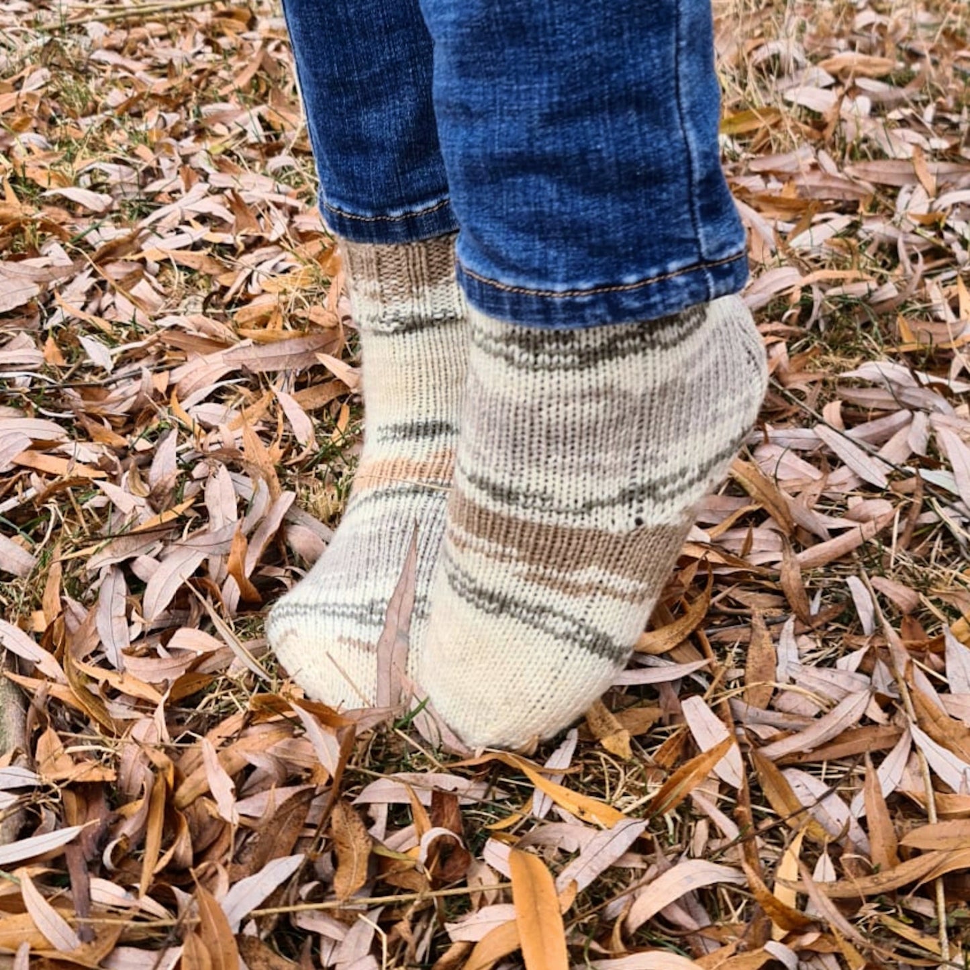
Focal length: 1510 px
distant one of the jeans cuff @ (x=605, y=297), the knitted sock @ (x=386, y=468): The knitted sock
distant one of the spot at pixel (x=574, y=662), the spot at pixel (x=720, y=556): The spot at pixel (x=720, y=556)
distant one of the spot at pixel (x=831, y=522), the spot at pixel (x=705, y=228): The spot at pixel (x=831, y=522)
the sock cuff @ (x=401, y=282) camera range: 70.9cm
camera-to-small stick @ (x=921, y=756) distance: 65.2cm
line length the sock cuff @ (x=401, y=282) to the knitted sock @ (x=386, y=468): 9.9cm
